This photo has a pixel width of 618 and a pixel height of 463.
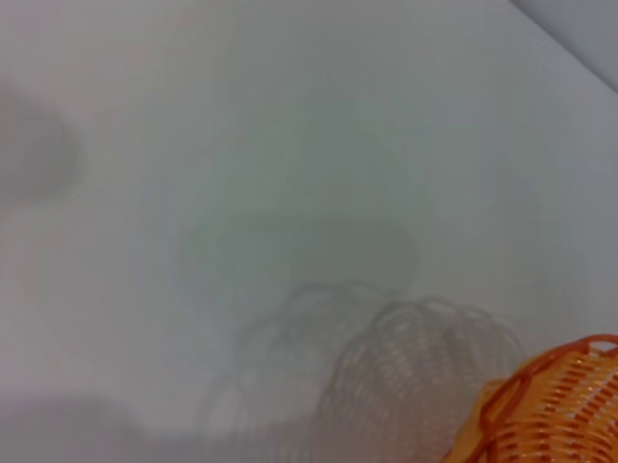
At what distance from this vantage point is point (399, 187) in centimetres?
27.0

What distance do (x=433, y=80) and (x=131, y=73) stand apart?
0.170 m

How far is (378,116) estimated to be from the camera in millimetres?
270

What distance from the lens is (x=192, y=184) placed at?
0.649 ft

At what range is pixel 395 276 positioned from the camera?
0.841 ft

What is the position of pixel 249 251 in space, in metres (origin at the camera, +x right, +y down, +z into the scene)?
(-0.019, 0.006, 0.208)

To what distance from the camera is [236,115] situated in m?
0.216

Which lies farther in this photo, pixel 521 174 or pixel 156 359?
pixel 521 174

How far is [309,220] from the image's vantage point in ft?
0.754

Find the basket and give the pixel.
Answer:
(550, 406)

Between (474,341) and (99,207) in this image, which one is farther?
(474,341)

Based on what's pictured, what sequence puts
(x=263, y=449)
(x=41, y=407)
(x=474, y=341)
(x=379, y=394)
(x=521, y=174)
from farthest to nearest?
(x=521, y=174) > (x=474, y=341) > (x=379, y=394) > (x=263, y=449) > (x=41, y=407)

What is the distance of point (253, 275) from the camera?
20.7 centimetres

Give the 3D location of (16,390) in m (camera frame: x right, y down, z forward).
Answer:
(-0.073, 0.040, 0.151)

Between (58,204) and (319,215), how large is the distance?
0.100m

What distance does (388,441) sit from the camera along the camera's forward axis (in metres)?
0.234

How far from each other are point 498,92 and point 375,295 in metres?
0.172

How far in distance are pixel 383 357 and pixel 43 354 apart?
0.134m
